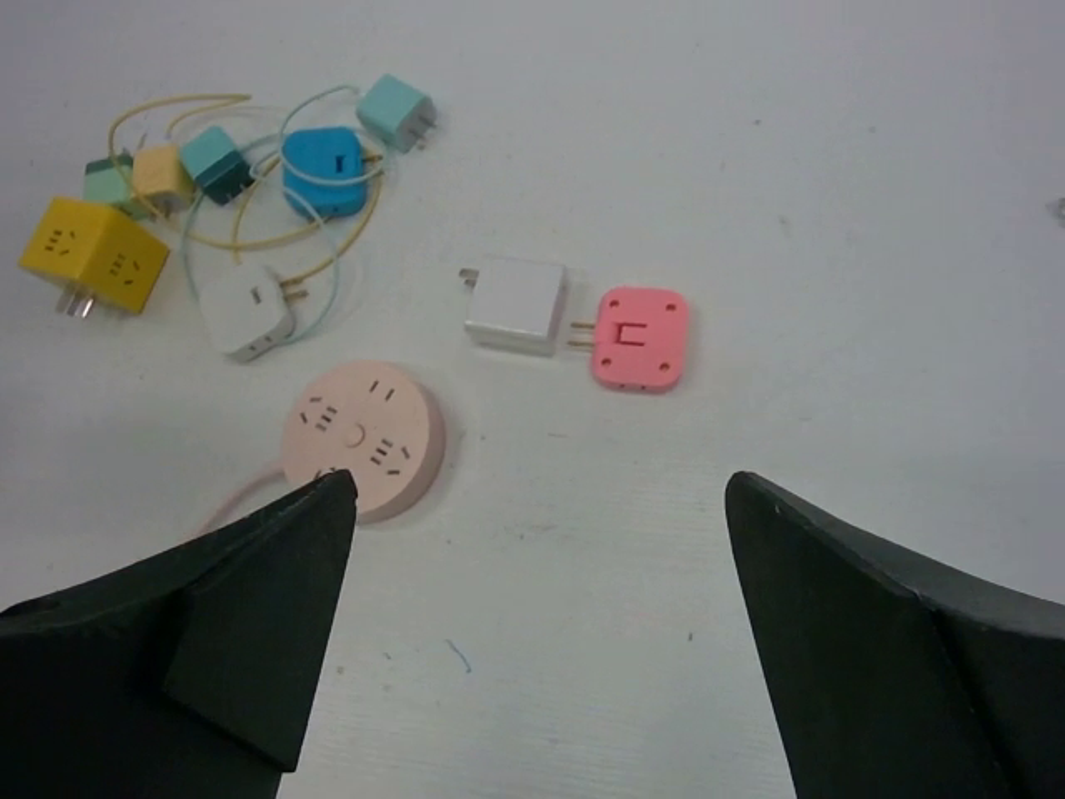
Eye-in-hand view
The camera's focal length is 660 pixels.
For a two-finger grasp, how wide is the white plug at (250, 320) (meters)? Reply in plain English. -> The span of the white plug at (250, 320) from edge to edge is 0.060m.
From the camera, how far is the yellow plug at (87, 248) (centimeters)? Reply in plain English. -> Looking through the camera, the yellow plug at (87, 248) is about 44.8cm away.
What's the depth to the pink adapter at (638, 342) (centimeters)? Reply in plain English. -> The estimated depth of the pink adapter at (638, 342) from the camera is 40.6cm.
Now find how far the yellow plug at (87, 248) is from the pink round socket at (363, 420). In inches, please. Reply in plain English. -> The pink round socket at (363, 420) and the yellow plug at (87, 248) are 9.4in apart.
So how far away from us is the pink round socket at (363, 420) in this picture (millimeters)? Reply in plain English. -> From the lens, the pink round socket at (363, 420) is about 407mm away.
